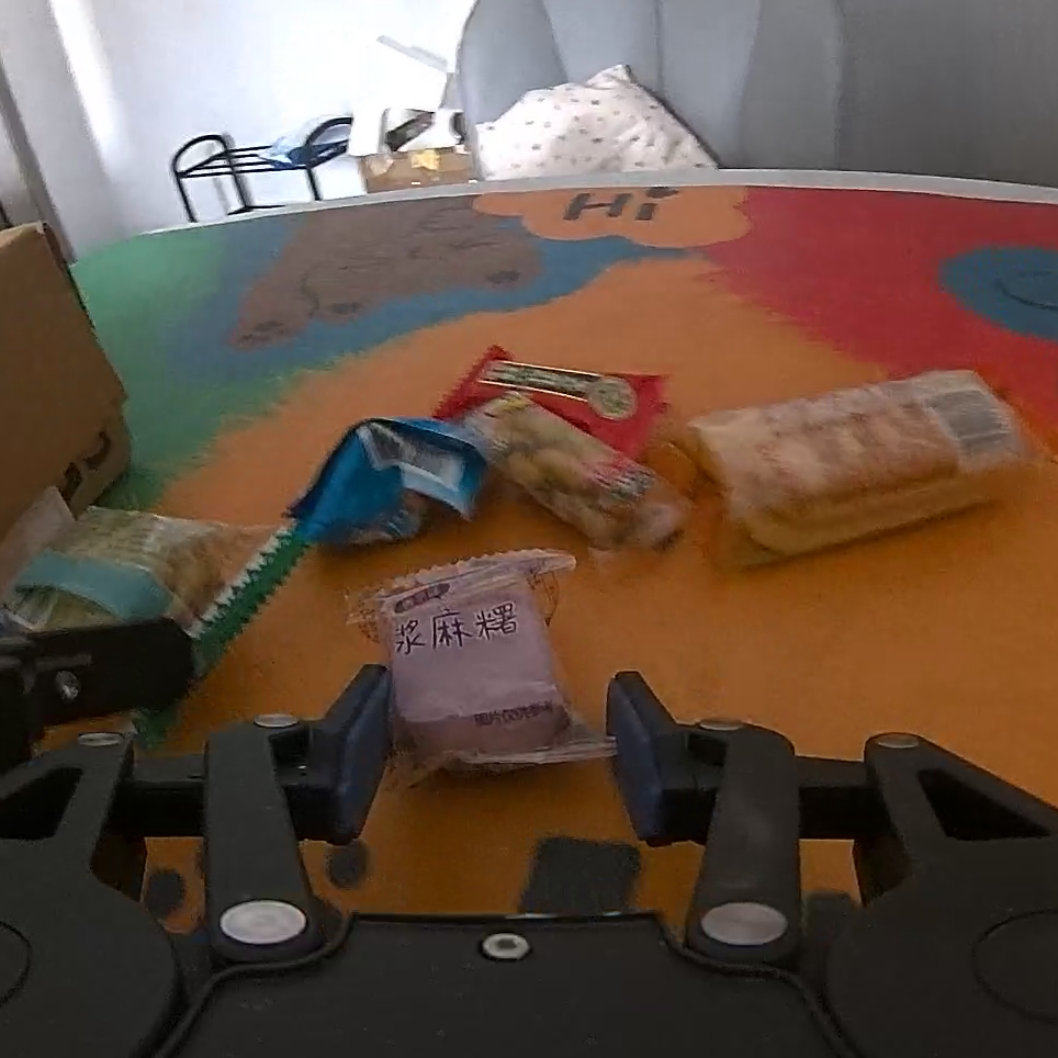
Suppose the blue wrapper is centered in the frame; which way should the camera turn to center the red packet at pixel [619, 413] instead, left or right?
right
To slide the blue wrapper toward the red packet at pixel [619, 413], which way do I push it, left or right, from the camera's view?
right
